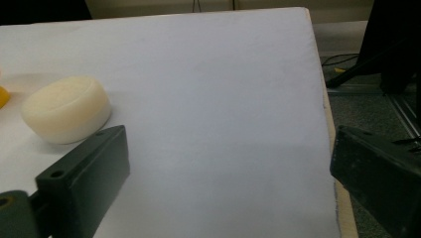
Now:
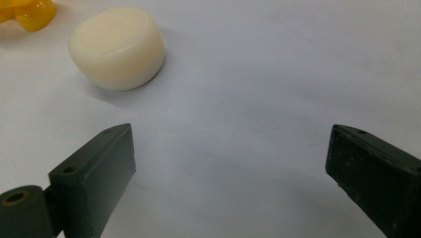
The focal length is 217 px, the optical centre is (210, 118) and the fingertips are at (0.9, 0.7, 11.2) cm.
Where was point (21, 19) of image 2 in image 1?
out of view
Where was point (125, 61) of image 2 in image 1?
[74, 112]
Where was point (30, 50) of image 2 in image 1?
out of view
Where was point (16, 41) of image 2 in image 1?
out of view
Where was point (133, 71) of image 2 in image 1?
[82, 120]
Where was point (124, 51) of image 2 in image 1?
[73, 104]
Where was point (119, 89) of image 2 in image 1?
[70, 141]
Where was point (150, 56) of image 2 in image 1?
[97, 106]
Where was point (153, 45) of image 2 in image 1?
[98, 98]
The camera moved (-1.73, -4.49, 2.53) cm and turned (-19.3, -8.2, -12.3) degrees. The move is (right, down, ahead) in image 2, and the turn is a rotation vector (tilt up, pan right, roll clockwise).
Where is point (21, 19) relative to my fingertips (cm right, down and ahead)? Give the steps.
In image 1: out of view, so can't triangulate
Estimated depth ≈ 21.9 cm
Right of the camera ≈ -19.2 cm
Down from the camera ≈ -10.2 cm
From the fingertips = (right, down, depth) - fingertips = (-19.2, -10.2, 21.9) - (0.9, 0.7, 11.2) = (-20.1, -10.9, 10.7) cm
Between the fingers? no
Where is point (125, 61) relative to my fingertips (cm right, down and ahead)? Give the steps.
In image 1: (74, 112)
Lens distortion: small
Corrected for the turn = (74, 112) rotated by (19.3, 8.2, 12.3) degrees = (116, 12)
Shift in y = 12 - 61 = -49 px
Pixels from centre = 12 - 118 = -106 px
Depth = (focal length × move down - pixels from centre × move ahead) / shift = (217 × (-4.49) - (-106) × 2.53) / (-49) = (-974.33 - (-268.18)) / (-49) = -706.15 / (-49) = 14.4 cm
Right of the camera = (x - centre x) × depth / focal length = (125 - 210) × 14.4 / 217 = -5.6 cm
Down from the camera = (y - centre y) × depth / focal length = (61 - 118) × 14.4 / 217 = -3.8 cm
From the fingertips = (right, down, depth) - fingertips = (-5.6, -3.8, 14.4) - (0.9, 0.7, 11.2) = (-6.5, -4.5, 3.2) cm
Between the fingers? no
